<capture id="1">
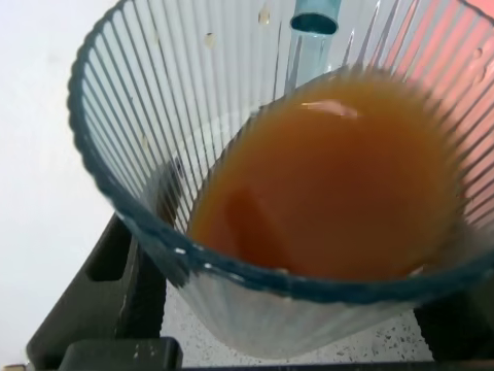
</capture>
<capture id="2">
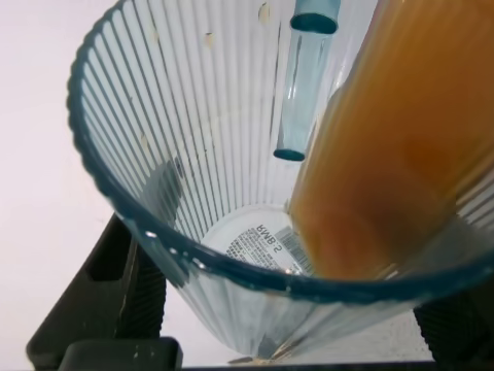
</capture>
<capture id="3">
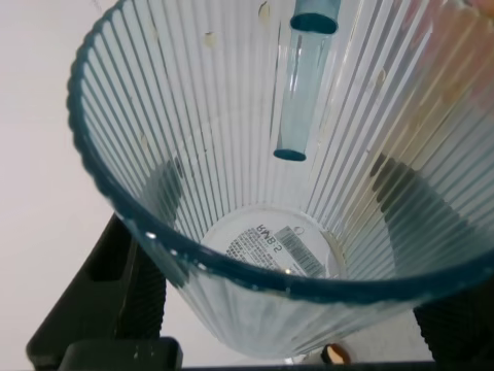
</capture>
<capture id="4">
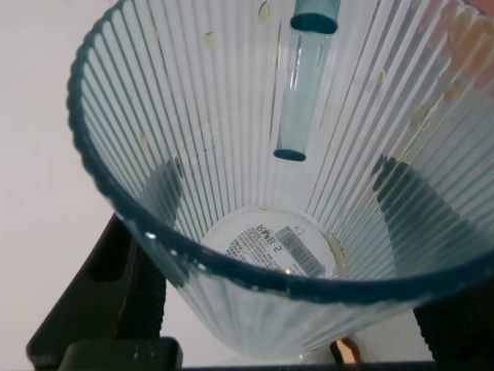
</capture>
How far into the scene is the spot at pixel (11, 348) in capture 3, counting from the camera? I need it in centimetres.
around 41.9 cm
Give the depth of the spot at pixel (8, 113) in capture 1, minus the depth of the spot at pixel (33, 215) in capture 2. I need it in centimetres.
-7.8 cm
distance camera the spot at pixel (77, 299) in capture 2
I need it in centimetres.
around 7.1 cm
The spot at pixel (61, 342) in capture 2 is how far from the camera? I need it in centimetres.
around 6.4 cm
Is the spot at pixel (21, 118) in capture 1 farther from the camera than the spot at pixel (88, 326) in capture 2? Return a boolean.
true
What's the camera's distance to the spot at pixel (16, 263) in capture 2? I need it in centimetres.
around 34.6 cm
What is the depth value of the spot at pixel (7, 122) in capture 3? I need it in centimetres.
around 32.0 cm
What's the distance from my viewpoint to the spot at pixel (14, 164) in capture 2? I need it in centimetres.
around 31.8 cm
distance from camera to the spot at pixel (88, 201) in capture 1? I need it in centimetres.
around 34.9 cm
